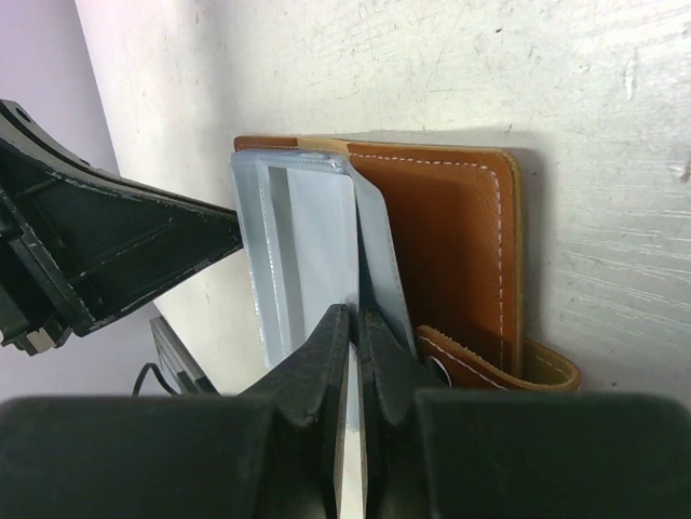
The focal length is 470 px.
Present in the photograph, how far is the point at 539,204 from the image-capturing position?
92 millimetres

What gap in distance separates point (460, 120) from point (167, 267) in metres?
0.160

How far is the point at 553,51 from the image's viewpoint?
0.267 feet

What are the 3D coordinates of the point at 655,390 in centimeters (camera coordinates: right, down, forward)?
(5.5, 2.3, 8.0)

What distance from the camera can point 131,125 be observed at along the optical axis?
0.477m

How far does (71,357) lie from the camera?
0.715 m

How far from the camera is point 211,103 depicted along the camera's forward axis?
9.80 inches

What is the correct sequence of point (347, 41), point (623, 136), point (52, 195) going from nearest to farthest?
point (623, 136) < point (347, 41) < point (52, 195)

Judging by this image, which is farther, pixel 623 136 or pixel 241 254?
pixel 241 254

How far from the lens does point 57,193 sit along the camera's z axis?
0.636ft

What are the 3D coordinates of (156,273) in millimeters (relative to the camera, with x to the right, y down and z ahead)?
(-86, 6, 216)

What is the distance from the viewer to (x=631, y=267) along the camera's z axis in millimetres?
79

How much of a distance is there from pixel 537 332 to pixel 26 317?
0.185 metres

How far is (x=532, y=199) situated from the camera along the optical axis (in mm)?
93

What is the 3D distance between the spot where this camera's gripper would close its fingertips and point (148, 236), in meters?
0.113

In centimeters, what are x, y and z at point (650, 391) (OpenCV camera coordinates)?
(5.5, 2.4, 8.2)

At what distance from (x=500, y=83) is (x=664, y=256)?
4.5cm

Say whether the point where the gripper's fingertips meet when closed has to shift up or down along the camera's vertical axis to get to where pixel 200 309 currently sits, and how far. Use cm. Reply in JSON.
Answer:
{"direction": "down", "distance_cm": 2.6}

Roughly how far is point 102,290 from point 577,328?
0.192 m

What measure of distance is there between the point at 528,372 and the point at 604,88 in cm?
6.0

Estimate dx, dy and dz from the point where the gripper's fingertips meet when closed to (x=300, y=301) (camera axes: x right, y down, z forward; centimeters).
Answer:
(-2.0, -0.1, 3.9)

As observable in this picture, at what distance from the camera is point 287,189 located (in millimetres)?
171

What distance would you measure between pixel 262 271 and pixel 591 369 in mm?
139

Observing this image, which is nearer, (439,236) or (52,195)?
(439,236)

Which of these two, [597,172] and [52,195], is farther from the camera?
[52,195]

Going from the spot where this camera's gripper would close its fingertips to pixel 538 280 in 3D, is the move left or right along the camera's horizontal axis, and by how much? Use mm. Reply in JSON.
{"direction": "right", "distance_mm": 38}

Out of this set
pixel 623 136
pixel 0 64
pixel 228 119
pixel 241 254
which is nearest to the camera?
pixel 623 136
